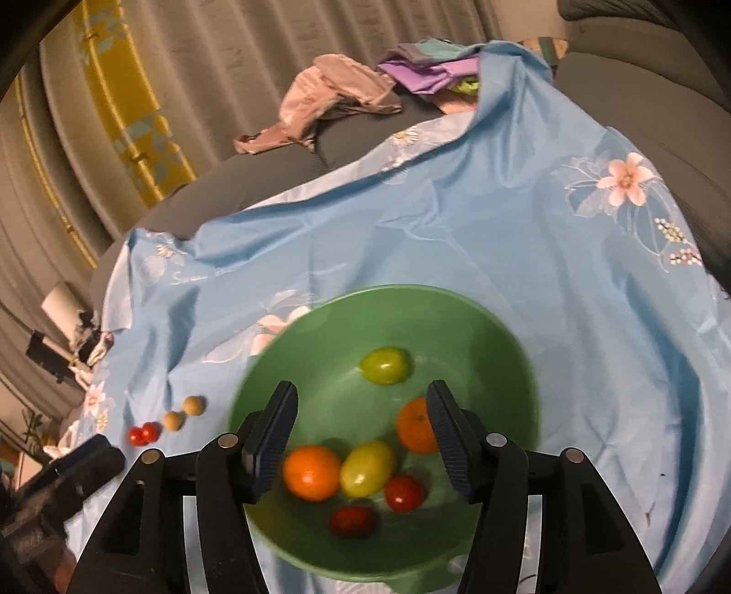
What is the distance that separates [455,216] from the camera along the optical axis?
408 mm

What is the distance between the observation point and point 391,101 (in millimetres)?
436

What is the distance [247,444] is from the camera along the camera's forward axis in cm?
7.1

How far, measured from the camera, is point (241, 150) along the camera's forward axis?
0.528 m

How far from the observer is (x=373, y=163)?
1.538 ft

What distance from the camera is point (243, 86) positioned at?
0.657 m

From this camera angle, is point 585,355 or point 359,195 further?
point 359,195

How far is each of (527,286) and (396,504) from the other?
255mm

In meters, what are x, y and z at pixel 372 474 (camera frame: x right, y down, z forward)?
(0.005, 0.110, 0.169)

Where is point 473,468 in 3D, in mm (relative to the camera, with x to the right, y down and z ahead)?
(30, 42, 64)

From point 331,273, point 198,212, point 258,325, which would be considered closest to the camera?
point 258,325

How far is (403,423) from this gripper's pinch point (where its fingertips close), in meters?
0.076

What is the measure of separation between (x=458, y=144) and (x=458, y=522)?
53.2 cm

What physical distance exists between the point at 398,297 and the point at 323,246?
0.269m

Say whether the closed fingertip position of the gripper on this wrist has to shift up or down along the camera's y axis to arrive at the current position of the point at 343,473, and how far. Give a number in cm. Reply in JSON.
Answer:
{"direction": "down", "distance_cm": 7.7}

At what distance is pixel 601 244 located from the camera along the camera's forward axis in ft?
0.902

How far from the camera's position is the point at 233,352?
316 millimetres

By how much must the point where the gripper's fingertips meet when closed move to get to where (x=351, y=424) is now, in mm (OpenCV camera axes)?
(-13, 60, 103)

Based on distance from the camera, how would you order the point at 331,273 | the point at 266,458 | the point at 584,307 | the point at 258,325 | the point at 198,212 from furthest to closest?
1. the point at 198,212
2. the point at 331,273
3. the point at 258,325
4. the point at 584,307
5. the point at 266,458

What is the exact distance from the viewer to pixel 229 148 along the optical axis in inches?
30.99

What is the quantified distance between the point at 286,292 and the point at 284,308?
0.056 m

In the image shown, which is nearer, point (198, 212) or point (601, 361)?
point (601, 361)

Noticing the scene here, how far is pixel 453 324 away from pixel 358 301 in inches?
3.14

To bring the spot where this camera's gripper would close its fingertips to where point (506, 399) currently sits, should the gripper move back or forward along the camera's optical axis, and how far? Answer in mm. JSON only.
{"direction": "forward", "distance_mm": 34}

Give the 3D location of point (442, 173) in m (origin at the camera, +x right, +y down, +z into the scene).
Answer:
(0.129, -0.232, 0.417)

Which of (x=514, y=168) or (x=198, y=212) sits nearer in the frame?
(x=514, y=168)

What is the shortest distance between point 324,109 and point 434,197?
0.942ft
